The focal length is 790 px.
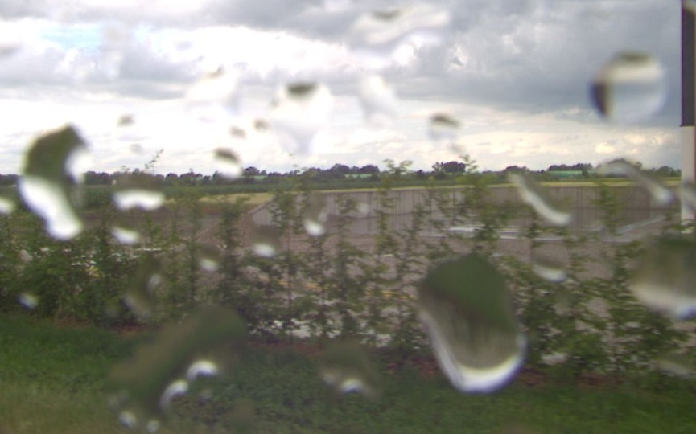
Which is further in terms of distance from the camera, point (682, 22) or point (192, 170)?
point (682, 22)

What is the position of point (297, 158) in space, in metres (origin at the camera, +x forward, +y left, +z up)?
(8.31, 0.55, 0.59)

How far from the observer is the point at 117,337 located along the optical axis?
8857mm

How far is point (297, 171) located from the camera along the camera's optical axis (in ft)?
27.2

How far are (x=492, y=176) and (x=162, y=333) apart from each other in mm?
4182

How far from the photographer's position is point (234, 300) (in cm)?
837

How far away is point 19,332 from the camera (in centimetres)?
943

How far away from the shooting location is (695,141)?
21.3m

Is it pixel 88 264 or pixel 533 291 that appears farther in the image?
pixel 88 264

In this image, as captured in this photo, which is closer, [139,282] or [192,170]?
[192,170]

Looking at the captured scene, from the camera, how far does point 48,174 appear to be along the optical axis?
1071 cm

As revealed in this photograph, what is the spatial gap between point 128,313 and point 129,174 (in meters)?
1.59

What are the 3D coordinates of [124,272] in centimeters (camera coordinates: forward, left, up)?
(954, 275, -65)

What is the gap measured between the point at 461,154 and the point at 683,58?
53.7 ft

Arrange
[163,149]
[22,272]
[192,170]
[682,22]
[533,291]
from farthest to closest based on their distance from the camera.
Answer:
1. [682,22]
2. [22,272]
3. [163,149]
4. [192,170]
5. [533,291]

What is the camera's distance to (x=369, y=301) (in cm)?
791

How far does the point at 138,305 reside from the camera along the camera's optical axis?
9525 millimetres

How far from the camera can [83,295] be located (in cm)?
976

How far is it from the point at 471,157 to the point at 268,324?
2.74 metres

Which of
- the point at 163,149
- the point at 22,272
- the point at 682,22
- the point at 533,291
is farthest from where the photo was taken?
the point at 682,22

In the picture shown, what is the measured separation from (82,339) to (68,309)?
1.12 m

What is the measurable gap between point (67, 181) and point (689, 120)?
1720 cm

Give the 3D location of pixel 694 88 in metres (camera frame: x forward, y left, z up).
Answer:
(21.19, -9.09, 3.27)
